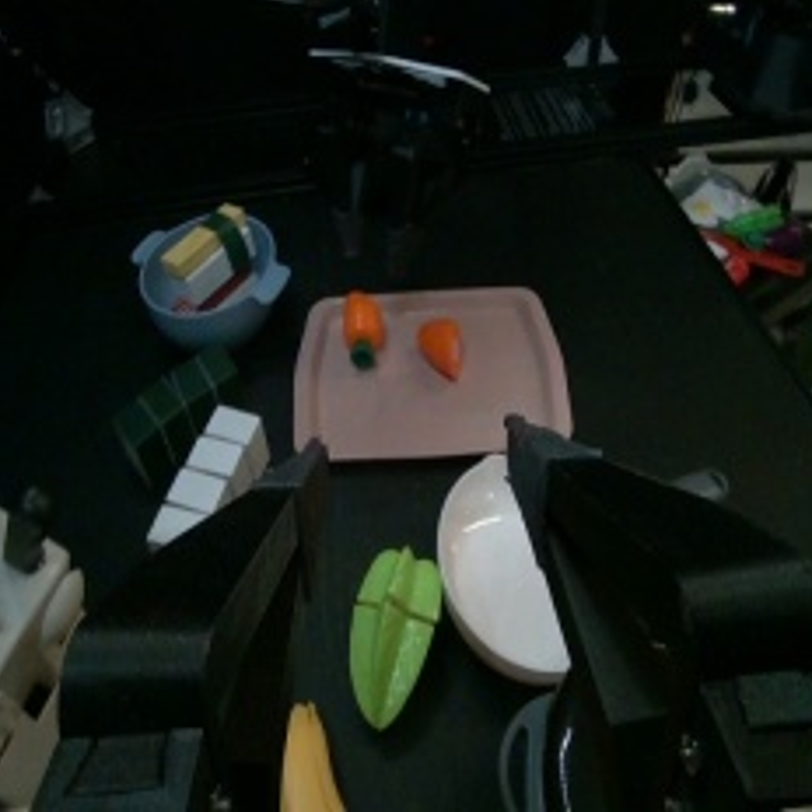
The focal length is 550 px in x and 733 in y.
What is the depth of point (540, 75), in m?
0.752
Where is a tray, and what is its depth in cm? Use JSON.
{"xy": [393, 407], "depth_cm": 44.1}
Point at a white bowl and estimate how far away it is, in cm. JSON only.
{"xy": [498, 596], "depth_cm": 34.0}
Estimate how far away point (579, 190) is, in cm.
61.6
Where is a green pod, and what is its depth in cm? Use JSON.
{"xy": [397, 603], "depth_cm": 30.7}
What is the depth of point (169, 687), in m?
0.069
